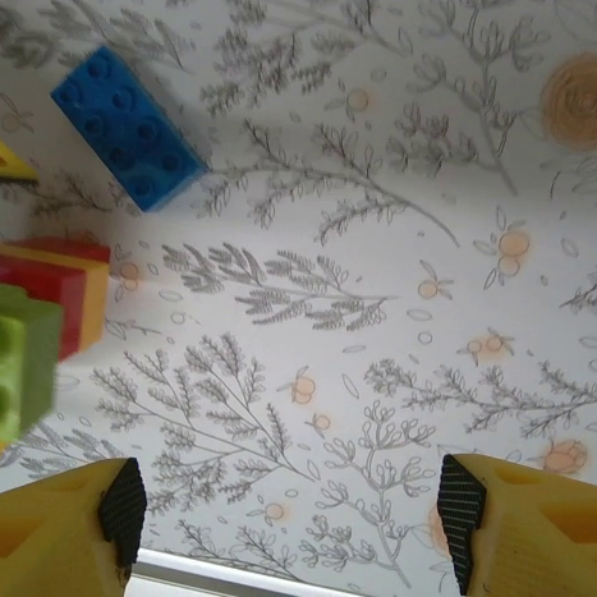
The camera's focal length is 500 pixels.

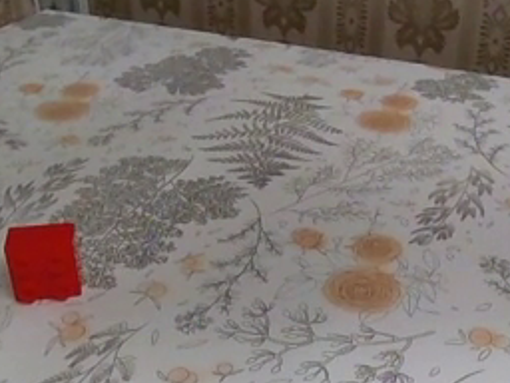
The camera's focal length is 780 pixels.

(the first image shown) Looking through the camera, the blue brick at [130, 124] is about 20.7 cm away.
